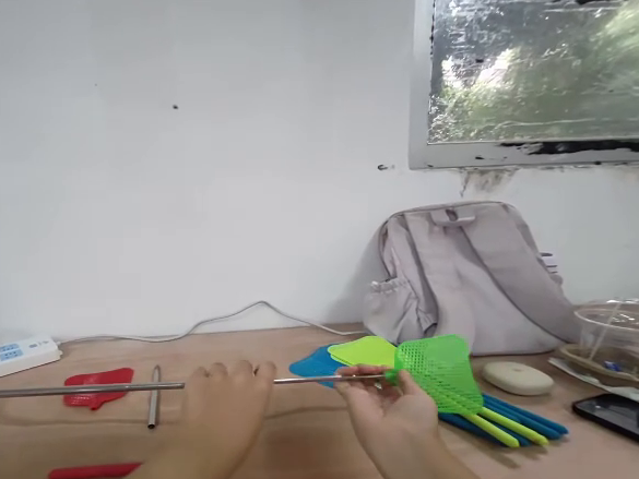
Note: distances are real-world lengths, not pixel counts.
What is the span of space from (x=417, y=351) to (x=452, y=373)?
0.175 ft

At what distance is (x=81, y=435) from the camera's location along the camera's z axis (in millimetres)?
353

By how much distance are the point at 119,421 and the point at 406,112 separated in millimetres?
868

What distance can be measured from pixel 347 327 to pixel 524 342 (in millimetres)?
287

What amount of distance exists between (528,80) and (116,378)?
35.250 ft

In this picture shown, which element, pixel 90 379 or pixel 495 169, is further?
pixel 495 169

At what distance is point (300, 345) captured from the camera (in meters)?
0.65

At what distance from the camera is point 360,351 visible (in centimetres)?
63.0

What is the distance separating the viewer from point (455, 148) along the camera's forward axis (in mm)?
907

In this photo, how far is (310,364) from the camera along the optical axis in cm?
58.4

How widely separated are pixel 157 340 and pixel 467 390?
0.53m

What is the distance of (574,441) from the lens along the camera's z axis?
46.5 centimetres

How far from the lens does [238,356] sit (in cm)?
59.5

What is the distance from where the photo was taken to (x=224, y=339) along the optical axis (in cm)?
67.4

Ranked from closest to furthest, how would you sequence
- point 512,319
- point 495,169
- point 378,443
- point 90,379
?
point 378,443 < point 90,379 < point 512,319 < point 495,169

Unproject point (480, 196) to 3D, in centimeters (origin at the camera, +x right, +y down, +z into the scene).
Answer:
(33.1, -12.1, 90.6)

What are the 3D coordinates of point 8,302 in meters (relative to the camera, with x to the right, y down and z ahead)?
(-0.615, 0.167, 0.553)

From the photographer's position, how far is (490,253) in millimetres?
757

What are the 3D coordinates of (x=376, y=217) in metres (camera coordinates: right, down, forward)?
(0.106, -0.059, 0.791)

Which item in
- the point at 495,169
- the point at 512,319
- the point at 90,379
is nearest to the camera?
the point at 90,379

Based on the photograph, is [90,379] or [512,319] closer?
[90,379]

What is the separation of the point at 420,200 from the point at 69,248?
2.399ft
